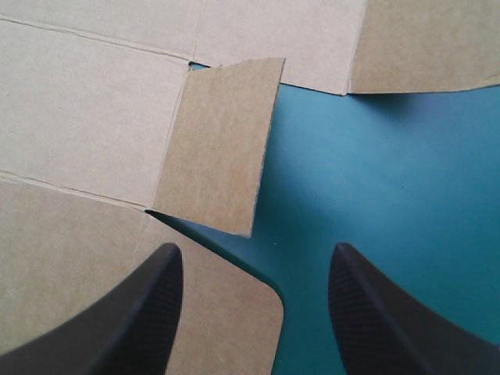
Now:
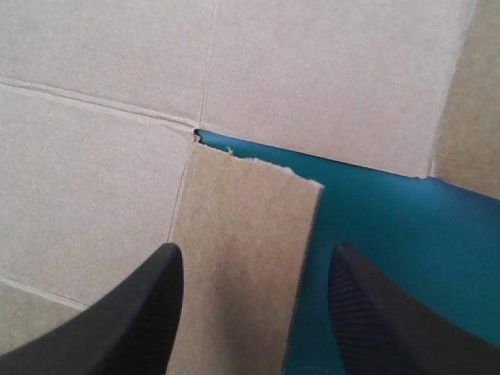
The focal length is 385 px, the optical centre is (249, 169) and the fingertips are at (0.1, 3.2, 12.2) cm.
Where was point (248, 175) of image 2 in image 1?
[235, 71]
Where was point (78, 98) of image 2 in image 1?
[98, 38]
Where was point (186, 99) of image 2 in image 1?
[184, 40]
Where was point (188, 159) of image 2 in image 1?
[184, 83]
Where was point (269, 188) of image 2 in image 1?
[251, 72]
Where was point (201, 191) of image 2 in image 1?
[196, 97]
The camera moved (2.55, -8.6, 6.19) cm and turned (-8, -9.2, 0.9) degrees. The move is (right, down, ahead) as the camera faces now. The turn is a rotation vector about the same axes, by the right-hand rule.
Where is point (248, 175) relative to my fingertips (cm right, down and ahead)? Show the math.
Same point in image 1: (235, 71)
Lens distortion: small
Corrected for the turn = (235, 71) rotated by (8, 9.2, -0.9) degrees = (296, 10)
Disparity in y = 10 - 175 = -165 px
Pixels from centre = 10 - 169 = -159 px
Depth = (focal length * move down - pixels from centre * move ahead) / disparity = (385 * (-8.6) - (-159) * 6.19) / (-165) = (-3311 - (-984.21)) / (-165) = -2326.79 / (-165) = 14.1 cm
Right of the camera = (x - centre x) * depth / focal length = (248 - 249) * 14.1 / 385 = 0.0 cm
Down from the camera = (y - centre y) * depth / focal length = (175 - 169) * 14.1 / 385 = 0.2 cm
From the fingertips = (right, down, depth) - fingertips = (0.0, 0.2, 14.1) - (0.1, 3.2, 12.2) = (-0.1, -3.0, 1.9) cm
Between the fingers? no
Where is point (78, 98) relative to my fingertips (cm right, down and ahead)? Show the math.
Same point in image 1: (98, 38)
Lens distortion: small
Corrected for the turn = (98, 38) rotated by (8, 9.2, -0.9) degrees = (157, -15)
Disparity in y = -15 - 98 = -113 px
Pixels from centre = -15 - 169 = -184 px
Depth = (focal length * move down - pixels from centre * move ahead) / disparity = (385 * (-8.6) - (-184) * 6.19) / (-113) = (-3311 - (-1138.96)) / (-113) = -2172.04 / (-113) = 19.2 cm
Right of the camera = (x - centre x) * depth / focal length = (78 - 249) * 19.2 / 385 = -8.5 cm
Down from the camera = (y - centre y) * depth / focal length = (98 - 169) * 19.2 / 385 = -3.5 cm
From the fingertips = (right, down, depth) - fingertips = (-8.5, -3.5, 19.2) - (0.1, 3.2, 12.2) = (-8.6, -6.7, 7.0) cm
Between the fingers? no
